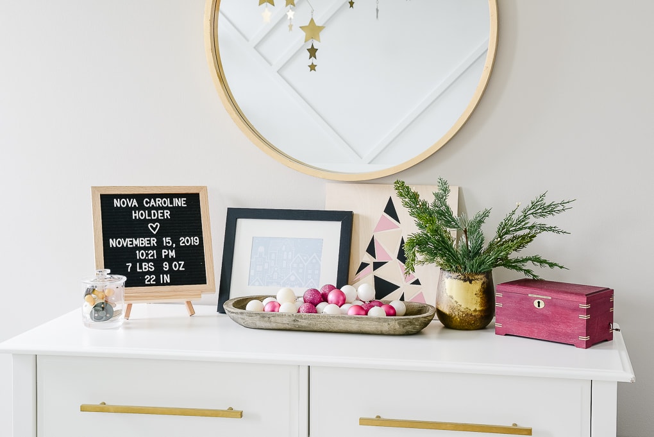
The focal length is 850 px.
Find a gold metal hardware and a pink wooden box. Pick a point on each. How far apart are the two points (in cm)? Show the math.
Gold metal hardware: pixel (161, 410), depth ≈ 163.6 cm
Pink wooden box: pixel (554, 312), depth ≈ 166.5 cm
Offset across the image ≈ 78.7 cm
Depth offset = 166.5 − 163.6 = 2.9 cm
Straight-line distance = √(offset across the image² + depth offset²) = √(78.7² + 2.9²) = 78.8 cm
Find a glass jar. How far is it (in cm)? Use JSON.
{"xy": [103, 300], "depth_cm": 178.3}
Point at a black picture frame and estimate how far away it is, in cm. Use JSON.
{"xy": [287, 220], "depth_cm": 196.2}
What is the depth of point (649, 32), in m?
1.854
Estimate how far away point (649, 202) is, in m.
1.865
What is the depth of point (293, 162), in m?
1.970
